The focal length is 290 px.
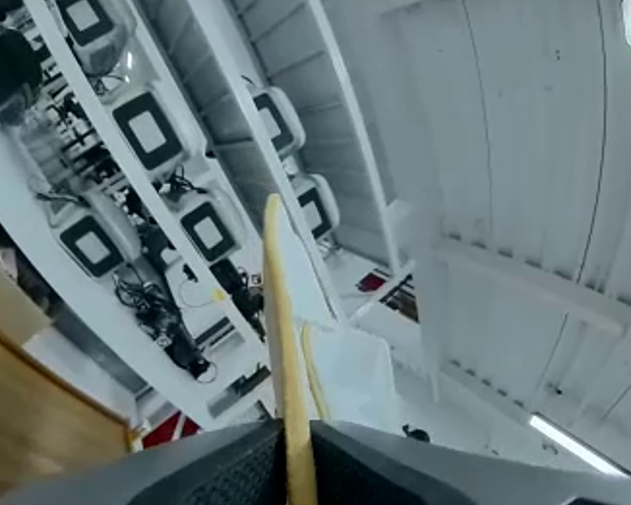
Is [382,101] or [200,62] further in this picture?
[382,101]

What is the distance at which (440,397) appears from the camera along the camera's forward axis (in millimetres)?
4355

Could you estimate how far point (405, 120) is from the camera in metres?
2.028

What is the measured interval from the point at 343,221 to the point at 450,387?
3.460 m

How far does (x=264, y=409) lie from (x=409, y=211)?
4493mm

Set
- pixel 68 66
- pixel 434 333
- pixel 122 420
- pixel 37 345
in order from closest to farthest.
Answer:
1. pixel 122 420
2. pixel 68 66
3. pixel 37 345
4. pixel 434 333

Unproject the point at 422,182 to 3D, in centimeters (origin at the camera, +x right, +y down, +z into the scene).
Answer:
(85.7, -56.2, 229.3)

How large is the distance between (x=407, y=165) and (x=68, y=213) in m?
2.113

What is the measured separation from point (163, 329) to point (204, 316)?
0.558 metres

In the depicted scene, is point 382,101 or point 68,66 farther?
point 382,101

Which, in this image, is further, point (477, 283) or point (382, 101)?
point (477, 283)

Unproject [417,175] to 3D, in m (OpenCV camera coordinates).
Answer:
(0.792, -0.609, 2.241)

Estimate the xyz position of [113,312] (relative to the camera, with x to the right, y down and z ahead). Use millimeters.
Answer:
(-781, 222, 969)

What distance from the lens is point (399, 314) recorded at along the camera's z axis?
15.497ft

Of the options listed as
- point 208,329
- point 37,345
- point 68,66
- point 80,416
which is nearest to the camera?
point 80,416

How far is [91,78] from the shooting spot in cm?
83.0

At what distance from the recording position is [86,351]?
1.268m

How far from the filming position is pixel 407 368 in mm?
5063

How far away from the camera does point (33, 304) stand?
26.52 inches

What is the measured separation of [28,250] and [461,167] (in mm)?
2475

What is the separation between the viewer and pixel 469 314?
294.9 centimetres

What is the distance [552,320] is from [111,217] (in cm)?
299.9

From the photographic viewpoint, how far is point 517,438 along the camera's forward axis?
10.435 feet
